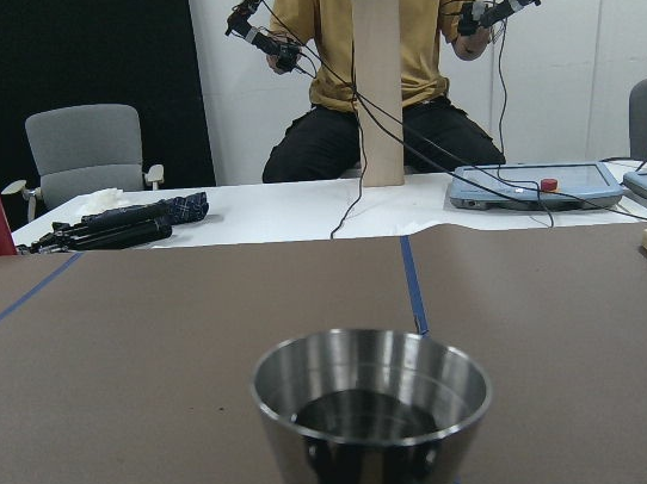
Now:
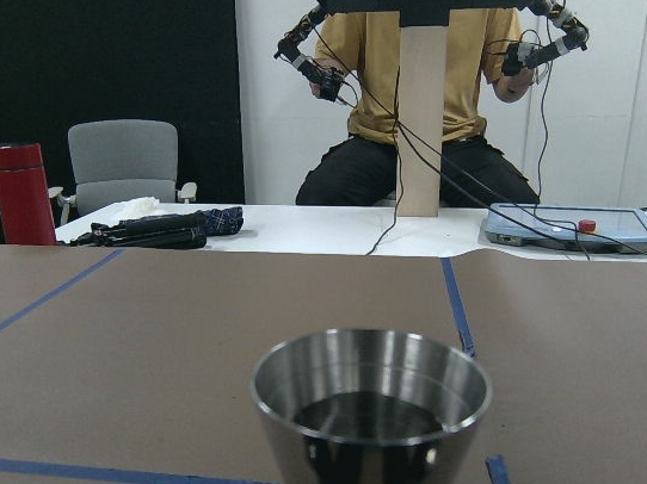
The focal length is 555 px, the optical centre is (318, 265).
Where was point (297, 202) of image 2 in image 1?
[264, 178]
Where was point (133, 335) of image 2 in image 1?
[92, 348]
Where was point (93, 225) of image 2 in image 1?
[54, 225]
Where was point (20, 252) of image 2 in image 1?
out of view
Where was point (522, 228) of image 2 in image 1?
[485, 191]
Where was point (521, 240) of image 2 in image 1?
[485, 204]
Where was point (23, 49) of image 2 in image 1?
out of view
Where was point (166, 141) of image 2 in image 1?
[128, 124]
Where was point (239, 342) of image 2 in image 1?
[198, 347]
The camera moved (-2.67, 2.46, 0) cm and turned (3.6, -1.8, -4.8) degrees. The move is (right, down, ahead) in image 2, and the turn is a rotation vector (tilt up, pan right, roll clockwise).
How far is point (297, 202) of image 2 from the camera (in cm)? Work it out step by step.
Match in image 1: (264, 178)
Lens distortion: small
With the camera's turn undone = (264, 178) rotated by (-3.6, 1.8, 4.8) degrees = (288, 210)
Shift in x = 288 − 297 = -9 px, too small to triangulate
Estimated depth ≈ 145.8 cm
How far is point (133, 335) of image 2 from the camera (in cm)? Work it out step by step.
Match in image 1: (92, 348)
Lens distortion: small
With the camera's turn undone = (92, 348) rotated by (-3.6, 1.8, 4.8) degrees = (102, 364)
Shift in x = 102 − 133 = -31 px
Pixels from centre = 102 − 318 = -216 px
Depth = (focal length × move right − pixels from centre × move ahead) ÷ shift = (555 × (-2.67) − (-216) × 0) ÷ (-31) = (-1481.85 − 0) ÷ (-31) = -1481.85 ÷ (-31) = 47.8 cm
